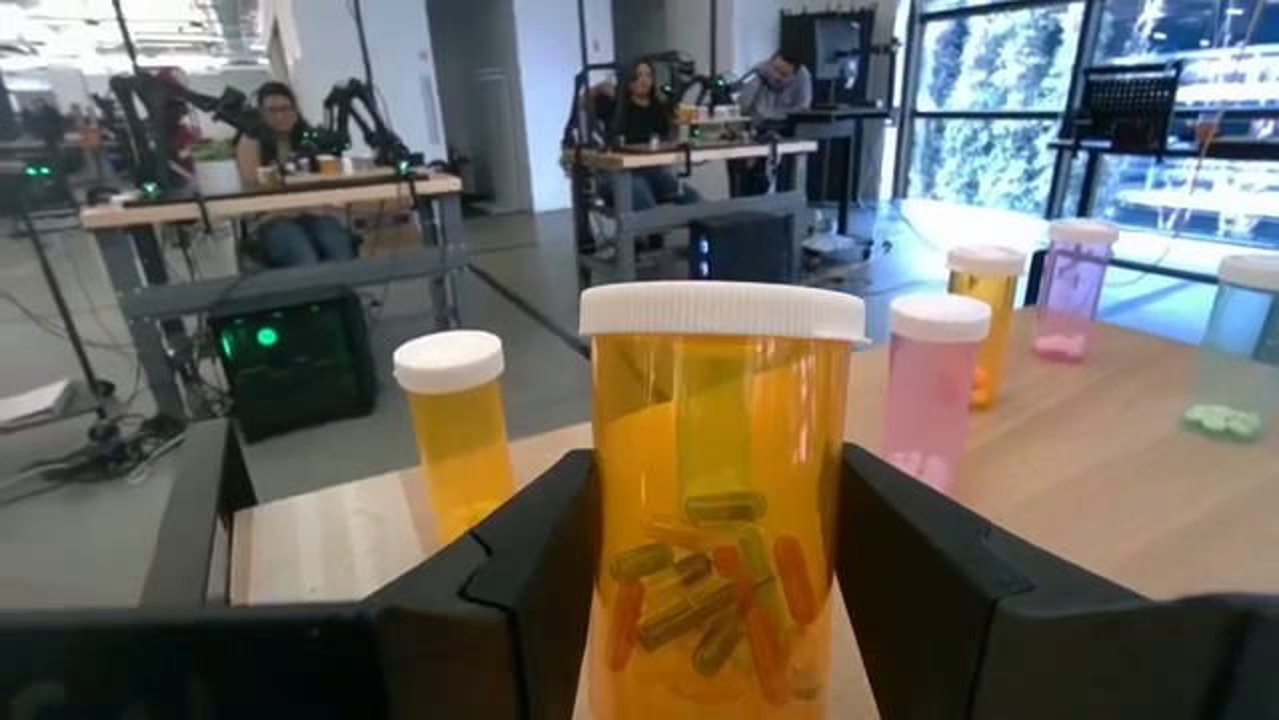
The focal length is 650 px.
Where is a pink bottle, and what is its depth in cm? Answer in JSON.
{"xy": [940, 323], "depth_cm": 17.2}
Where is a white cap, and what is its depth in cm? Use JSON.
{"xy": [446, 361], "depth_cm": 16.1}
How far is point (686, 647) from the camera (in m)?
0.091
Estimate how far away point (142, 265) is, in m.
2.455
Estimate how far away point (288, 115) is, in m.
2.617
